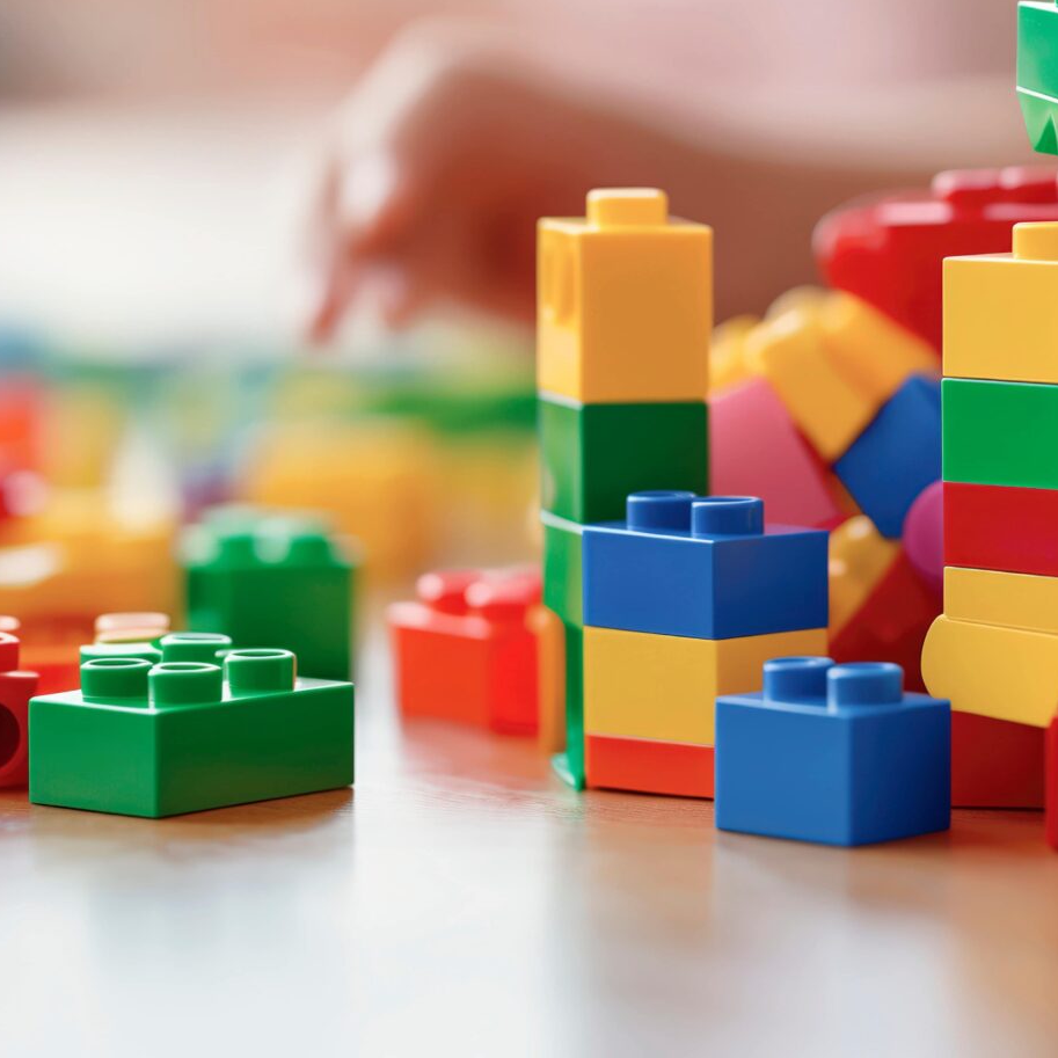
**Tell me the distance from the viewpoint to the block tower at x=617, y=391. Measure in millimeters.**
About 578mm from the camera.

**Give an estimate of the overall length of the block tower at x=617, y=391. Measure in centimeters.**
About 8.0cm, I think.

